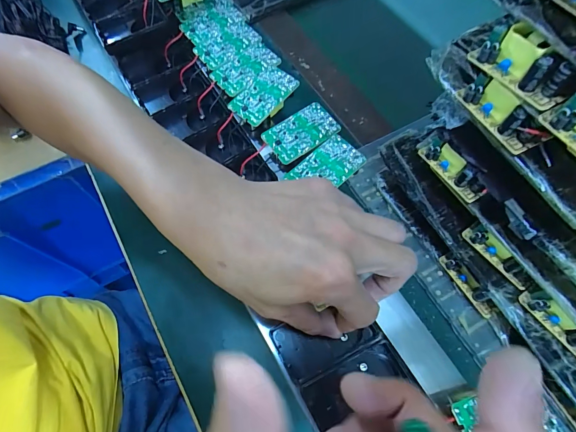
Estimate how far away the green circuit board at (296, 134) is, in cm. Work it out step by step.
Opposite edges: (272, 150), (331, 115)
Real span ≈ 6.0 cm
Apparent span = √((331 - 272)² + (150 - 115)²) = 69 px
Focal length ≈ 330 px
Distance = focal length × real span / apparent span = 330 × 6.0 / 69 = 28.7 cm
